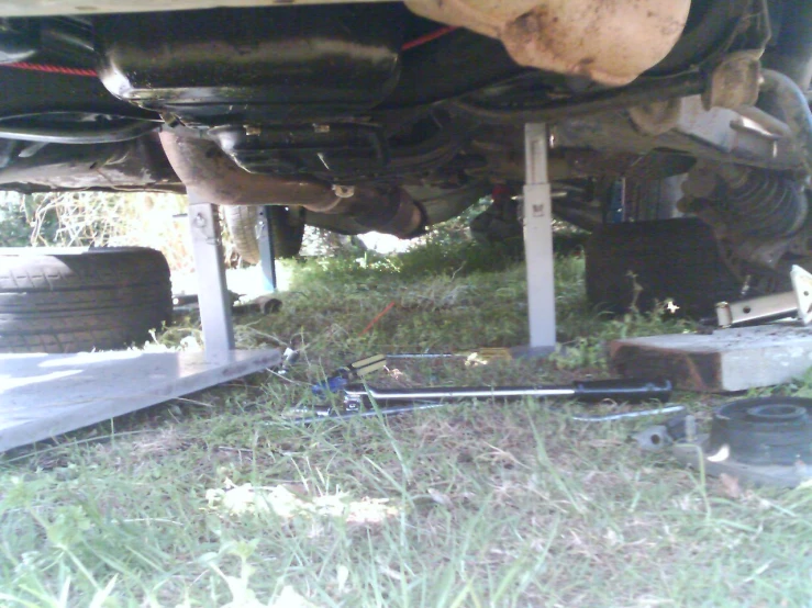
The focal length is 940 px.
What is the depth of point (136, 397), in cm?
132.5
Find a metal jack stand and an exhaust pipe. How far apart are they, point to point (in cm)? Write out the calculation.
Metal jack stand: pixel (537, 241), depth ~ 160.6 cm
Exhaust pipe: pixel (286, 190), depth ~ 172.5 cm
Gap across the image ~ 45.7 cm
Depth gap = 172.5 - 160.6 = 11.9 cm
Straight-line distance = sqrt(gap across the image**2 + depth gap**2) = sqrt(45.7**2 + 11.9**2) = 47.2 cm
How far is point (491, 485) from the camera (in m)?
1.131
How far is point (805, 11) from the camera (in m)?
1.421
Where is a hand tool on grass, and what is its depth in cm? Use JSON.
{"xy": [421, 396], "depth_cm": 137.5}
